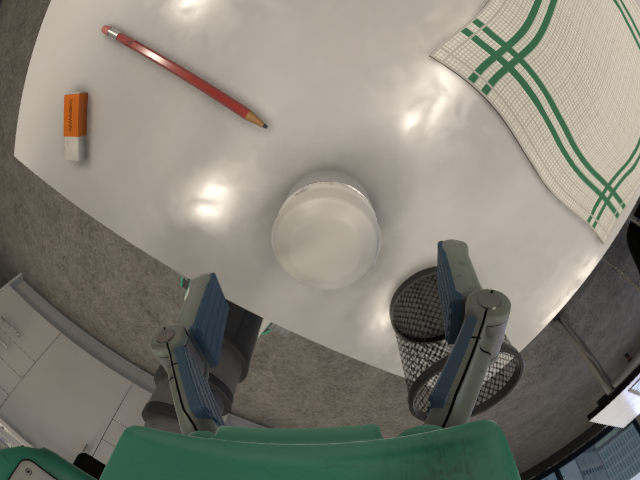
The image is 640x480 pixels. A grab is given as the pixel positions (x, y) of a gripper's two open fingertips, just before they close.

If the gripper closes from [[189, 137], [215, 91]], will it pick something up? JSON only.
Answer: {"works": false, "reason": "finger_hits_object"}

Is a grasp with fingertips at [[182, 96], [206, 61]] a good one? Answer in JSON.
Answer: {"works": true}

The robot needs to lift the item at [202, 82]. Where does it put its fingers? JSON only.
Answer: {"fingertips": [[161, 88], [183, 43]]}

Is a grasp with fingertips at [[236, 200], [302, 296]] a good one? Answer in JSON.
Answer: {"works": false, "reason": "slips"}

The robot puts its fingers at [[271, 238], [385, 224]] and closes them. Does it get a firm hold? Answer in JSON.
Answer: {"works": true}

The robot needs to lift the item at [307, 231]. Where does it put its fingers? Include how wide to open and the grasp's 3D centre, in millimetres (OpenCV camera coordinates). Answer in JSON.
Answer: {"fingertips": [[261, 220], [392, 229]], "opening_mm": 83, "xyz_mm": [4, -9, 180]}

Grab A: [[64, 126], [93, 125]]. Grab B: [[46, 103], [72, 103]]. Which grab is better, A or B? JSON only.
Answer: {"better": "A", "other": "finger_hits_object"}

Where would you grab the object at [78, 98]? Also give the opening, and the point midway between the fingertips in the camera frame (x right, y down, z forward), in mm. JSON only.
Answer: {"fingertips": [[77, 166], [81, 83]], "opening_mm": 77, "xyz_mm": [-215, -101, 180]}

